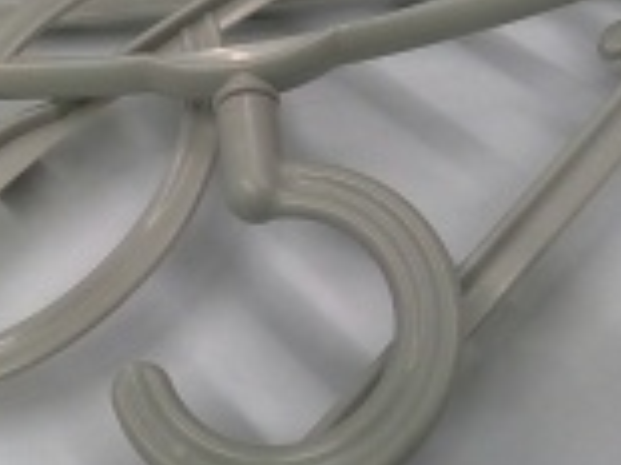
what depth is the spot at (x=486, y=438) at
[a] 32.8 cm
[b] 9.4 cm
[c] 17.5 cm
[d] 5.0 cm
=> c
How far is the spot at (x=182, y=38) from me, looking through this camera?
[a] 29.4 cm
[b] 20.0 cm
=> b
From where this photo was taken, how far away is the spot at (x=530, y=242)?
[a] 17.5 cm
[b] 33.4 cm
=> a
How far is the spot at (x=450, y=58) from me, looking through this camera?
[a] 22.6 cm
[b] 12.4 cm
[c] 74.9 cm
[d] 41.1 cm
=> a
